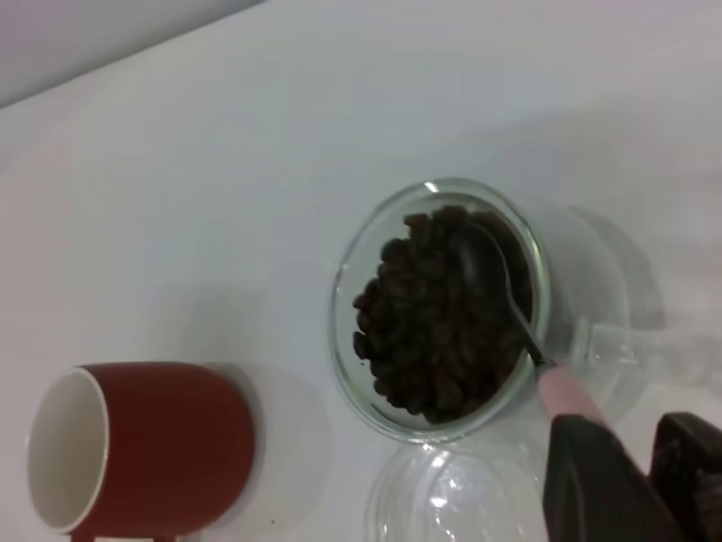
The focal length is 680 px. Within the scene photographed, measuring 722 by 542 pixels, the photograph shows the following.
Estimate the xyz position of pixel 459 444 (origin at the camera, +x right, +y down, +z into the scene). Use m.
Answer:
(0.044, 0.071, 0.292)

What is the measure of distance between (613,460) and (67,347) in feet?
1.608

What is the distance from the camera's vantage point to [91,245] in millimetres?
527

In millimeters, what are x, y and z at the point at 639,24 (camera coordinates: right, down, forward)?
(114, -102, 279)

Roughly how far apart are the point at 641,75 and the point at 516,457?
0.160 m

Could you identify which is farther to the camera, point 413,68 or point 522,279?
point 413,68

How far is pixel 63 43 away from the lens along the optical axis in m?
0.554

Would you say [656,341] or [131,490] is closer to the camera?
[656,341]

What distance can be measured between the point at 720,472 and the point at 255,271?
0.319 meters

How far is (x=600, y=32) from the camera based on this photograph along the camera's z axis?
11.40 inches

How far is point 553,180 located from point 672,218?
5.1cm

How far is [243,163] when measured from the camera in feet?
1.404

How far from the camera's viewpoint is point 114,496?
0.309m

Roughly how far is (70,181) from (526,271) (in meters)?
0.467

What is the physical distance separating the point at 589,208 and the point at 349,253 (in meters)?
0.102

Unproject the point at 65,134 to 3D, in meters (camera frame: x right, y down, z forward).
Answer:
(-0.248, -0.122, 0.593)

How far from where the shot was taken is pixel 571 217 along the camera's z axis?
0.282 m

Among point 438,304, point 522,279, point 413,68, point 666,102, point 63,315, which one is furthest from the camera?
point 63,315

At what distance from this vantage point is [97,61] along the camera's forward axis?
1.885 ft

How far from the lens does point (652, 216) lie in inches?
10.30

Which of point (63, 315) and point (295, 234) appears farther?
point (63, 315)

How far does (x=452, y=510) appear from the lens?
11.36 inches

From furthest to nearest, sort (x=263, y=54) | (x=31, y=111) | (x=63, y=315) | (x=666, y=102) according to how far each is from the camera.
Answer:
(x=31, y=111)
(x=63, y=315)
(x=263, y=54)
(x=666, y=102)
